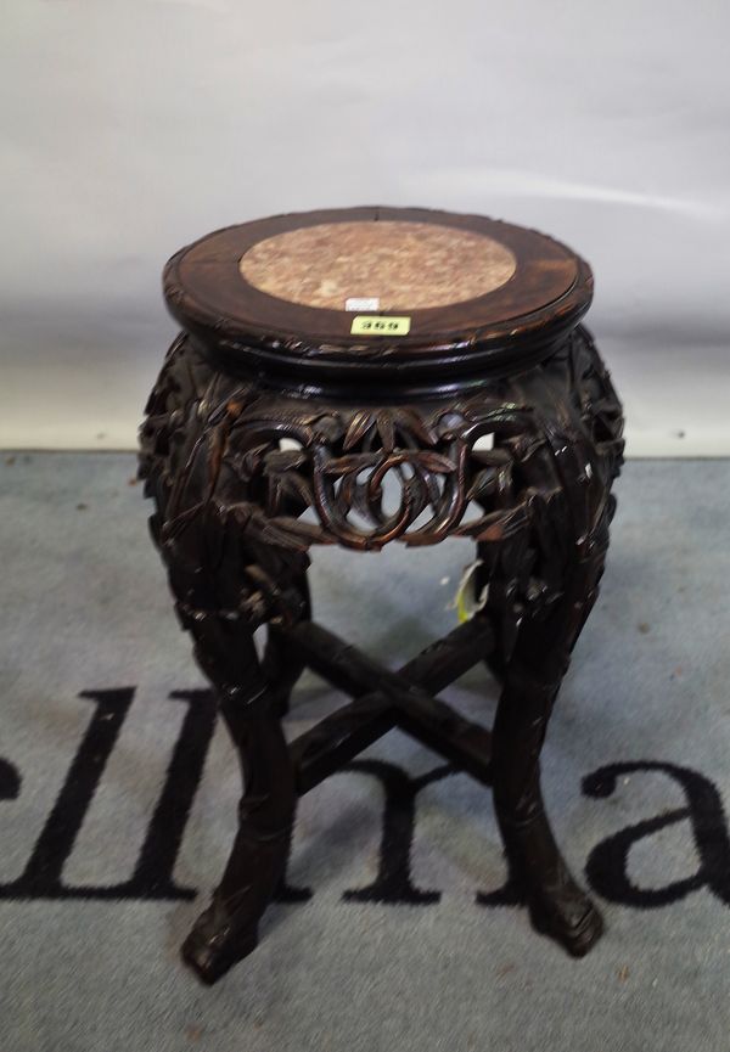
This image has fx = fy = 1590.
Tell me the distance between the spot at pixel (203,842) and the carved wooden jardiniere stand @ (324,457).
1) 0.49 m
2) 2.34 m
3) 1.39 m
4) 0.82 m
Answer: 1)
Please tell me the depth of the carved wooden jardiniere stand as seen from the camera.
1) 1.79 m
2) 1.05 m
Answer: 2)
I need to know which of the spot at pixel (107,681) and the curved leg @ (522,761) is farther from the camera.
1) the curved leg @ (522,761)
2) the spot at pixel (107,681)
Answer: 2)
Estimate depth: the spot at pixel (478,851).
1) 2.65 m
2) 0.72 m
3) 5.09 m
4) 1.38 m
Answer: 4)
Could you work out the distance between the curved leg @ (522,761) and the spot at pixel (262,367)?
1) 0.11 m
2) 0.40 m
3) 0.06 m
4) 0.21 m
Answer: 2)
Camera distance of the spot at pixel (203,842)?
1) 6.21 m
2) 1.40 m
3) 13.09 m
4) 2.95 m
Answer: 2)
What is the true 3D distance from the spot at pixel (107,681) to the spot at pixel (478,851)?
1) 0.82 m
2) 0.44 m
Answer: 2)
